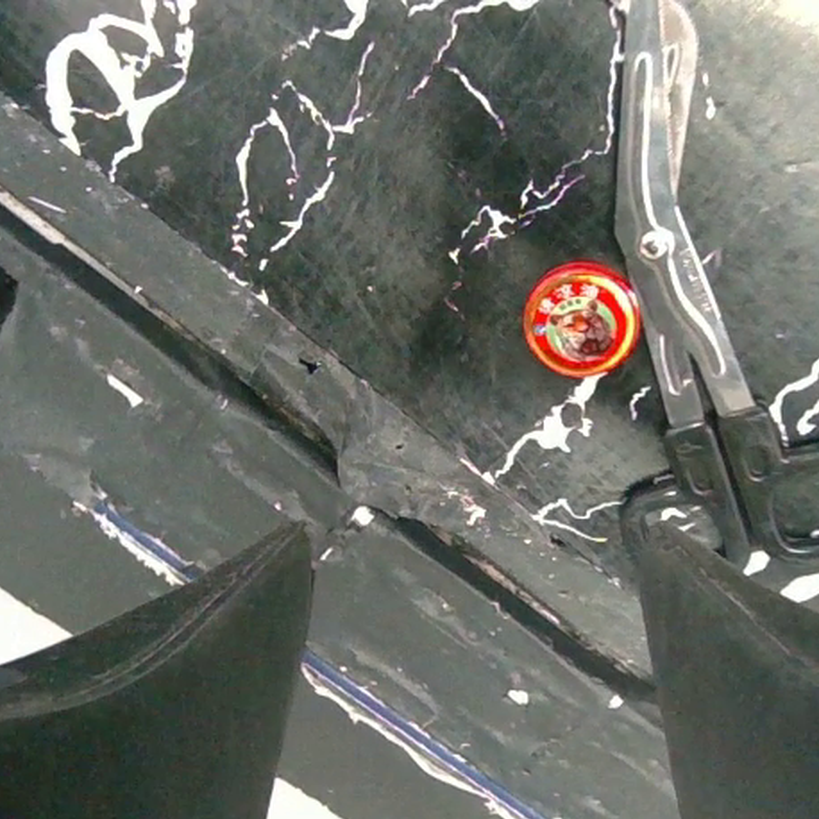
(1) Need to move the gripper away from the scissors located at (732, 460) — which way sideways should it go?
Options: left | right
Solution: left
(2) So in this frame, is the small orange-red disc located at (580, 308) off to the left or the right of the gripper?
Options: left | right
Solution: right
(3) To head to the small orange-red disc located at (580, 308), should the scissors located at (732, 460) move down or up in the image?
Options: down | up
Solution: up
